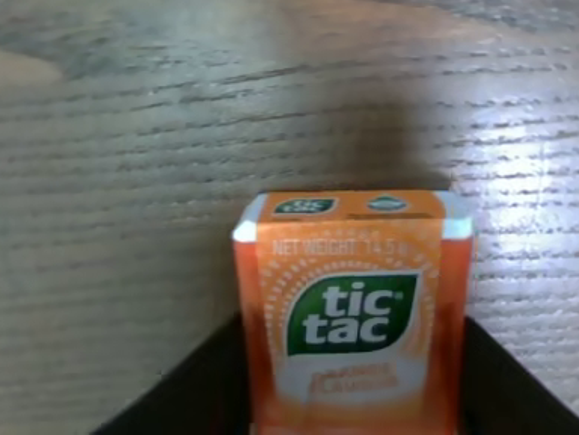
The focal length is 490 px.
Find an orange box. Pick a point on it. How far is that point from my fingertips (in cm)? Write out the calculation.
Where the fingertips would meet: at (344, 345), depth ~ 9.6 cm
Orange box: at (352, 256), depth ~ 7.6 cm
Forward = object depth - fingertip depth = 7.6 - 9.6 = -2.0 cm
Right of the fingertips ~ 0.1 cm
Down from the fingertips ~ -2.1 cm
Straight-line distance = sqrt(forward**2 + right**2 + down**2) = sqrt((-2.0)**2 + 0.1**2 + (-2.1)**2) = 2.9 cm
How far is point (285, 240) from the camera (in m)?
0.076
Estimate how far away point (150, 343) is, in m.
0.100
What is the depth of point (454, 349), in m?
0.081
